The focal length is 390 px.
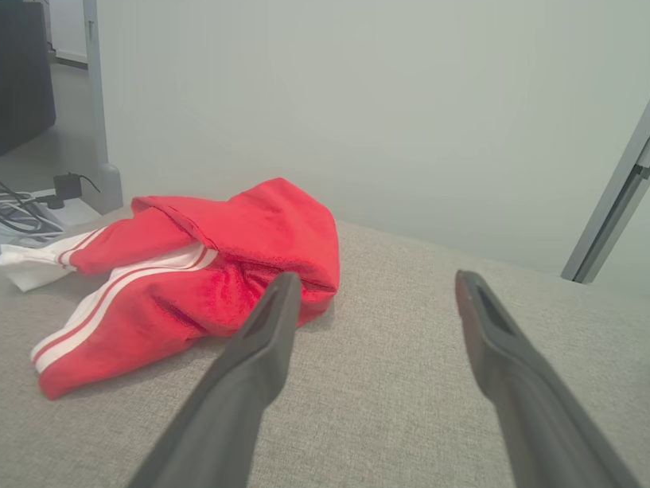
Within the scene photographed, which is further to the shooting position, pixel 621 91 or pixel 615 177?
pixel 615 177

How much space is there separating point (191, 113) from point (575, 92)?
69.1 cm

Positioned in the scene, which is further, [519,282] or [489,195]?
[489,195]

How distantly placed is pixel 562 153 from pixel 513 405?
0.718 meters

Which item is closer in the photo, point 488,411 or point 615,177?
point 488,411

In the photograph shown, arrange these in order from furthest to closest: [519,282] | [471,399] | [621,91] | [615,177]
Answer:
[615,177] → [621,91] → [519,282] → [471,399]

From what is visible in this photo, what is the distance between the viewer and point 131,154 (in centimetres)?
86.3

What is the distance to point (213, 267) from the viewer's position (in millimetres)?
284

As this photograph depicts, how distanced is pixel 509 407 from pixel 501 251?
0.750 m

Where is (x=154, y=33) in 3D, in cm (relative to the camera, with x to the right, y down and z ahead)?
(-29.7, -37.2, 73.9)

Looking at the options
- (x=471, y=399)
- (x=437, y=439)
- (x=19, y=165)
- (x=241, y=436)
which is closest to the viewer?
(x=241, y=436)

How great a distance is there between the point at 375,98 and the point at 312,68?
12.2cm

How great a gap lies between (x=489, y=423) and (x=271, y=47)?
680 mm

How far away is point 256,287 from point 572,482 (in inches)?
9.72

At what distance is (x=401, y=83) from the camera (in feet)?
2.196

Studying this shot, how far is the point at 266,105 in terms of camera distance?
74.5cm

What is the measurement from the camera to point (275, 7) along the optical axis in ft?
2.204

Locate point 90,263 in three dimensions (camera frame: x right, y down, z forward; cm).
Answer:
(-15.4, 1.4, 28.0)

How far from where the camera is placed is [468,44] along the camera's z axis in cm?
61.5

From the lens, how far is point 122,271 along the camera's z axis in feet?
0.906

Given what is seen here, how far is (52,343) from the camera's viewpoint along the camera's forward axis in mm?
243

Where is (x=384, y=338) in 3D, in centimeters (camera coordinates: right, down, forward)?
(4.6, 7.3, 29.8)

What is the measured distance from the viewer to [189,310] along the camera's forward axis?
24.9cm
